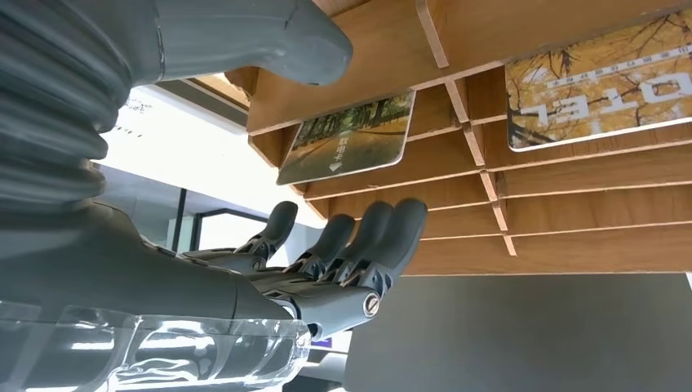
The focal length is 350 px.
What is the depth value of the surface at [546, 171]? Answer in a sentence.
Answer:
Measured from the camera, the surface at [546, 171] is 15.2 cm away.
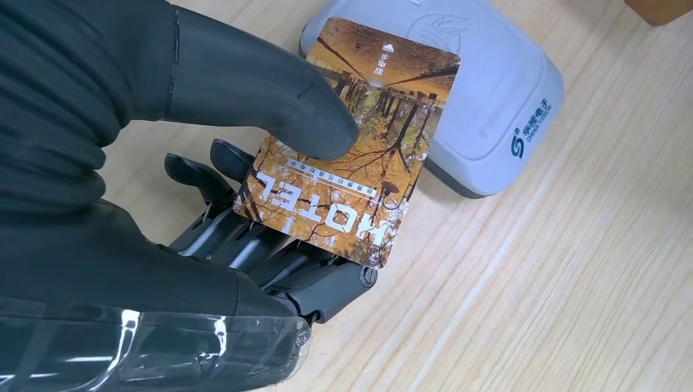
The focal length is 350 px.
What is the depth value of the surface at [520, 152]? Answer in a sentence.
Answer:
Measured from the camera, the surface at [520, 152] is 18.0 cm away.
